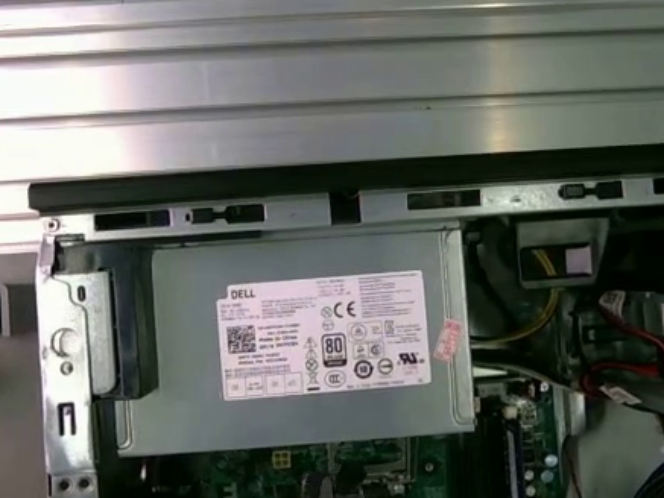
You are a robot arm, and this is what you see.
Between pixel (438, 290) and pixel (260, 469), the one more in the foreground is pixel (438, 290).
Depth-wise, of pixel (388, 184) and pixel (137, 129), the nearer is pixel (388, 184).
Seen from the camera, pixel (116, 245) lies at a depth of 21.3 cm.
In the real scene, pixel (438, 290) and pixel (137, 129) are separated by 24.2 cm, point to point.
From the lens, pixel (348, 107) is about 39.3 cm away.
From where the picture was taken, pixel (494, 451) is about 36.1 cm away.
